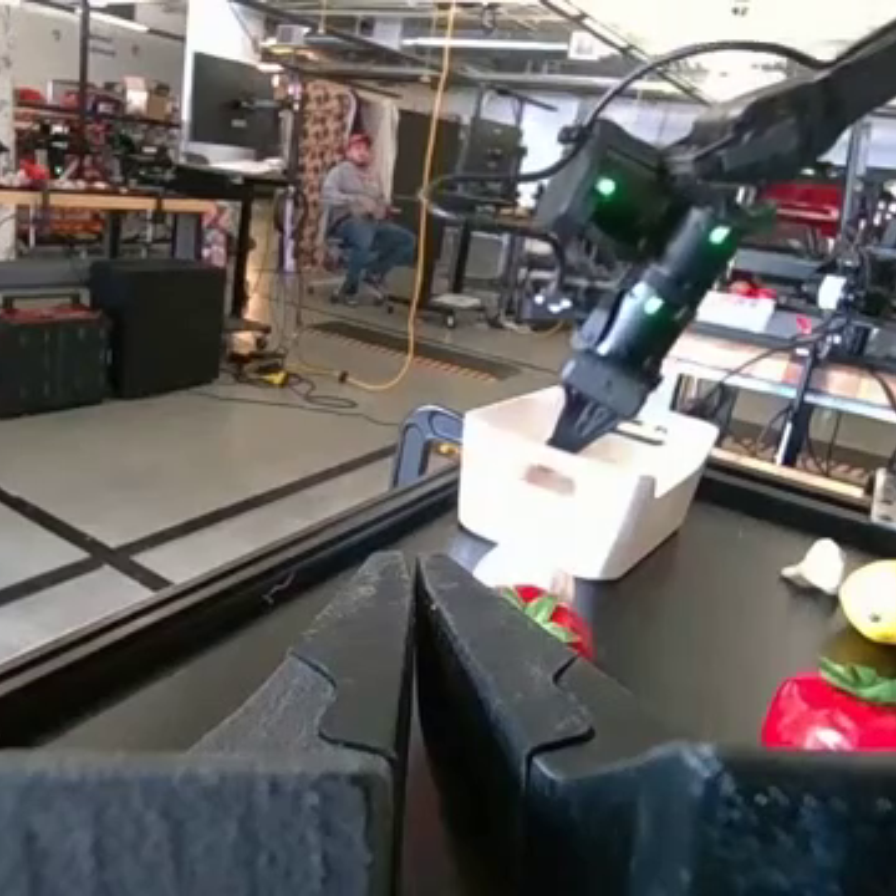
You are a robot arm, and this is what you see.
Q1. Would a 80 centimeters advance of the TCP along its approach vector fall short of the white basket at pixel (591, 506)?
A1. No

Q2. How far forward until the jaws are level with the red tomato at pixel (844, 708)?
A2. 17.6 centimeters

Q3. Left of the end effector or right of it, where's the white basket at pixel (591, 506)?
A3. Right

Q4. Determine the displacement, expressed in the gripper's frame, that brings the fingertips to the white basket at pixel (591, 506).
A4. Right by 15.0 centimeters, down by 15.6 centimeters, forward by 38.7 centimeters

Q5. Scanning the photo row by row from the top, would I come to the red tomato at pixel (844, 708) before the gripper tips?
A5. No

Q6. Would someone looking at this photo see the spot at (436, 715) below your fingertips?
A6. Yes

